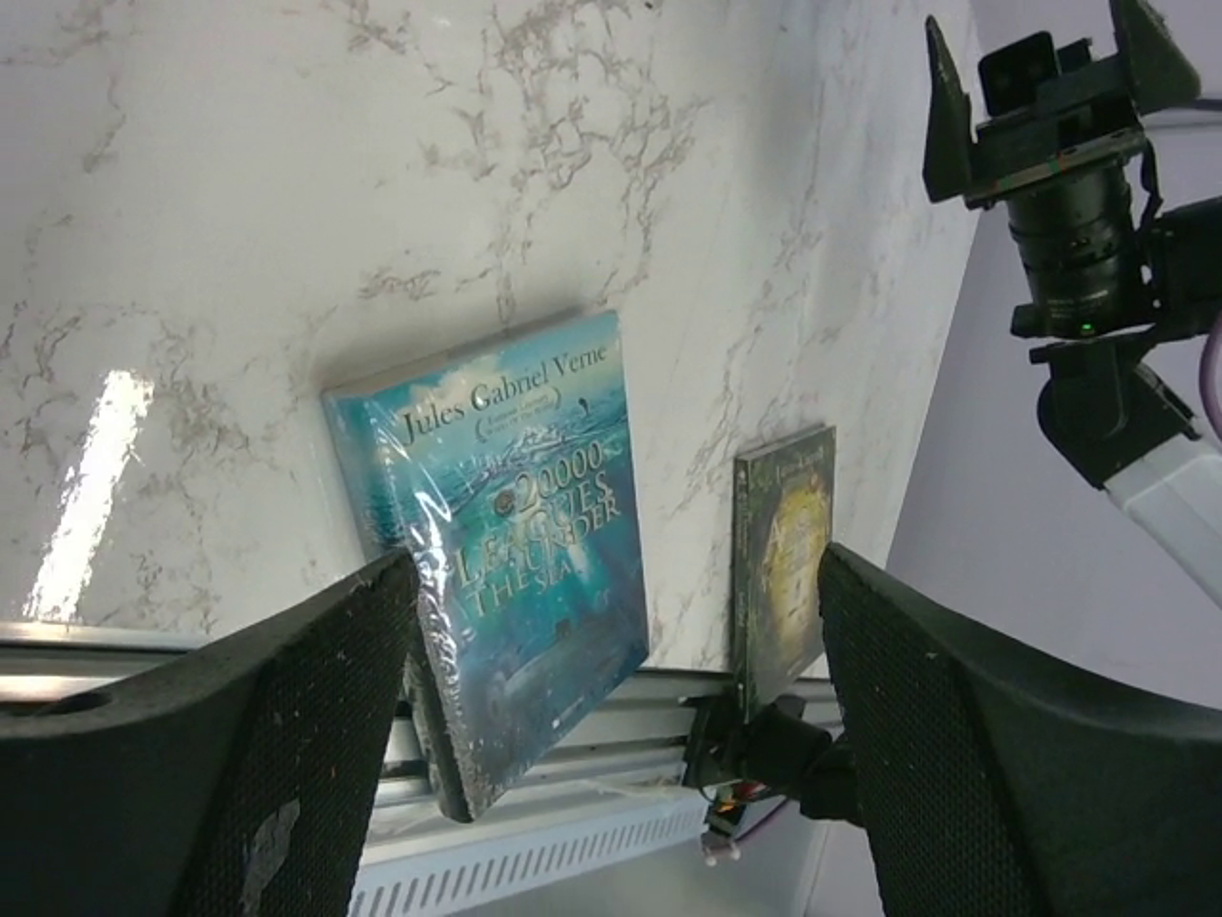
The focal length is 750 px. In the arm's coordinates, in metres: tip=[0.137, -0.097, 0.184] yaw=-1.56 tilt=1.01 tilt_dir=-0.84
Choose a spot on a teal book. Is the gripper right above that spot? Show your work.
Teal book: at (485, 457)
Where the gripper would land: (216, 422)
Gap right in the picture ≈ 0.099 m
Gap up in the picture ≈ -0.030 m
Picture right, in the arm's axes = (cos(yaw), sin(yaw)) = (cos(-1.56), sin(-1.56)) = (0.011, -1.000)
Picture up, in the arm's axes = (-sin(yaw), cos(yaw)) = (1.000, 0.011)
Move = gap right × picture right + gap up × picture up = 0.099 × (0.011, -1.000) + (-0.030) × (1.000, 0.011) = (-0.029, -0.099) m
Target = tip + move = (0.137, -0.097) + (-0.029, -0.099) = (0.108, -0.196) m
Length of the move = √((-0.029)² + (-0.099)²) = 0.103 m
Lined up (within 0.02 m)? 0.103 ≥ 0.02, so no
